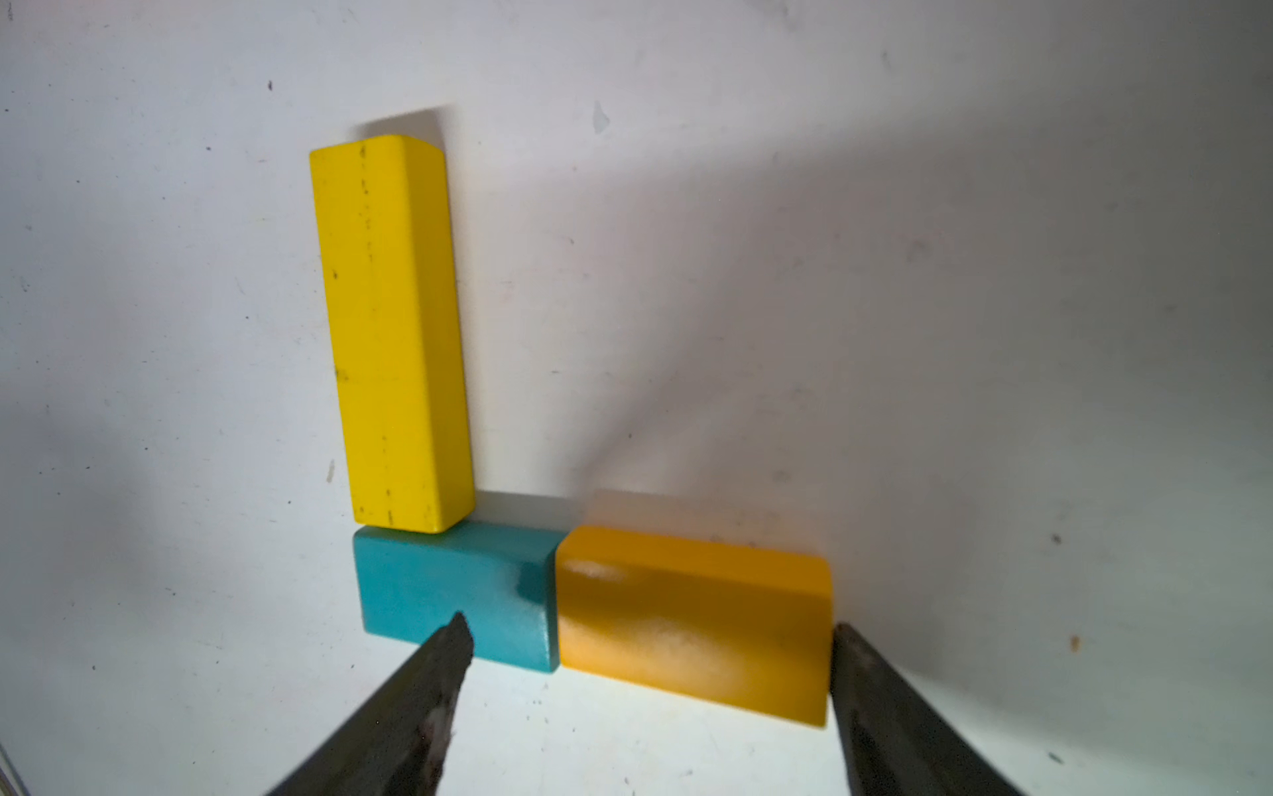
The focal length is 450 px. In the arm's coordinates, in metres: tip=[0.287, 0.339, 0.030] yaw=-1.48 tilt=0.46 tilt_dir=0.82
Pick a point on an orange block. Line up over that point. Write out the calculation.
Orange block: pixel (692, 607)
Spot straight below the gripper: (643, 634)
Gap right in the picture ~ 0.012 m
Gap up in the picture ~ 0.008 m
Picture right, in the arm's axes = (cos(yaw), sin(yaw)) = (cos(-1.48), sin(-1.48)) = (0.091, -0.996)
Picture up, in the arm's axes = (-sin(yaw), cos(yaw)) = (0.996, 0.091)
Move = gap right * picture right + gap up * picture up = 0.012 * (0.091, -0.996) + 0.008 * (0.996, 0.091) = (0.009, -0.011) m
Target = tip + move = (0.287, 0.339) + (0.009, -0.011) = (0.296, 0.328) m
Length of the move = sqrt(0.009**2 + (-0.011)**2) = 0.014 m
Lined up before moving (within 0.02 m)? 0.014 < 0.02, so yes
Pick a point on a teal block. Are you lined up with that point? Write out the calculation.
Teal block: pixel (448, 587)
Spot straight below the gripper: (643, 634)
Gap right in the picture ~ -0.051 m
Gap up in the picture ~ 0.002 m
Picture right, in the arm's axes = (cos(yaw), sin(yaw)) = (cos(-1.48), sin(-1.48)) = (0.091, -0.996)
Picture up, in the arm's axes = (-sin(yaw), cos(yaw)) = (0.996, 0.091)
Move = gap right * picture right + gap up * picture up = -0.051 * (0.091, -0.996) + 0.002 * (0.996, 0.091) = (-0.003, 0.051) m
Target = tip + move = (0.287, 0.339) + (-0.003, 0.051) = (0.284, 0.390) m
Length of the move = sqrt((-0.003)**2 + 0.051**2) = 0.051 m
Lined up (within 0.02 m)? 0.051 >= 0.02, so no
